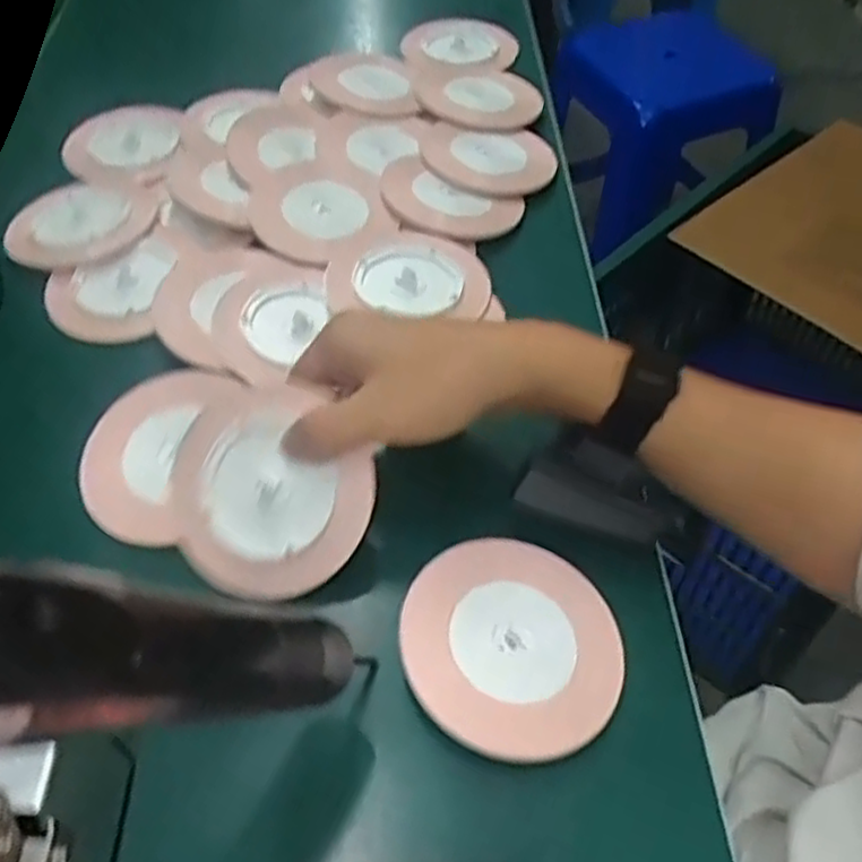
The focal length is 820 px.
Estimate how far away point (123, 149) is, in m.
0.625
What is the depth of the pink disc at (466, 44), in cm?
73.9
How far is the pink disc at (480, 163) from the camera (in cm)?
61.9
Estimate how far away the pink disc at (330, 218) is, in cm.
56.9
